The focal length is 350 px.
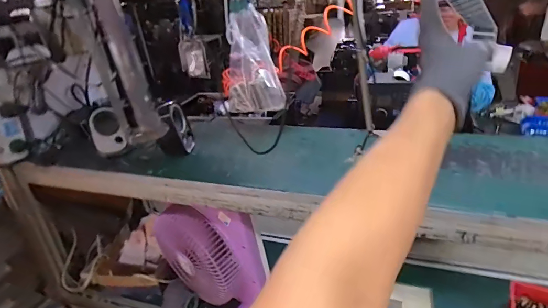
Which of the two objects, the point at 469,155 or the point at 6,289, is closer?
the point at 469,155

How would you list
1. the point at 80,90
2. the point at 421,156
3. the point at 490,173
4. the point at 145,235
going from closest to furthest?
the point at 421,156
the point at 490,173
the point at 80,90
the point at 145,235

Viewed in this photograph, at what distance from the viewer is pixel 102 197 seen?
3.986 feet

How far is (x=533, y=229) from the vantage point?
476mm

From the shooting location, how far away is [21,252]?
1.029m

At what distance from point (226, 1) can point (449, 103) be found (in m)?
0.698

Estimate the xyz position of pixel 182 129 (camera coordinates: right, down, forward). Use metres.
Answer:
(-0.210, -0.059, 0.825)

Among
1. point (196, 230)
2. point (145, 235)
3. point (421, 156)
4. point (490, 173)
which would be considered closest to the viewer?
point (421, 156)

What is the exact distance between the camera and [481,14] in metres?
0.379

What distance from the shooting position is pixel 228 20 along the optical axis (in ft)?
2.880

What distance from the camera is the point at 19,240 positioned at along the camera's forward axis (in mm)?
1017

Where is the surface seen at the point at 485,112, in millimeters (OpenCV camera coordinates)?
(1126, -218, 1738)

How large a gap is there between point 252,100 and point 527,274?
0.861 metres

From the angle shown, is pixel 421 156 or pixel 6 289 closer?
pixel 421 156

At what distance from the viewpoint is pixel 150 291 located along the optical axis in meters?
0.983

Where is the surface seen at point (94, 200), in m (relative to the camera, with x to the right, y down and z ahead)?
(-0.585, 0.149, 1.198)

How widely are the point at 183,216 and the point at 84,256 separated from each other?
1.737ft

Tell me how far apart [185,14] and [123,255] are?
2.900 feet

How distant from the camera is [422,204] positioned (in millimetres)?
266

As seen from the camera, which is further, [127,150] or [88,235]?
[88,235]

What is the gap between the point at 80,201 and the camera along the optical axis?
1175mm

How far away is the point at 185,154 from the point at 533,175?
2.282 feet

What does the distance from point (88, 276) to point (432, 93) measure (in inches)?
41.72
